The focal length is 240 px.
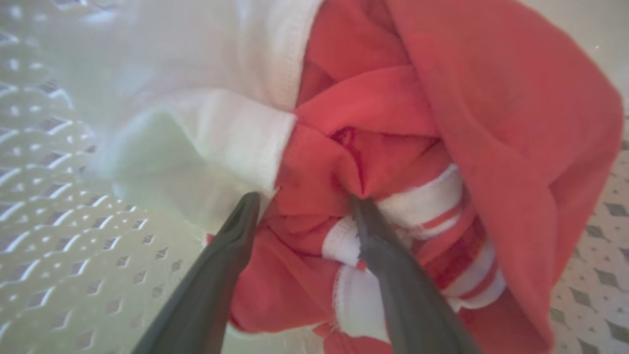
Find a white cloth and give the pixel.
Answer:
(220, 138)

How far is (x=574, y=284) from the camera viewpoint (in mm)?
172
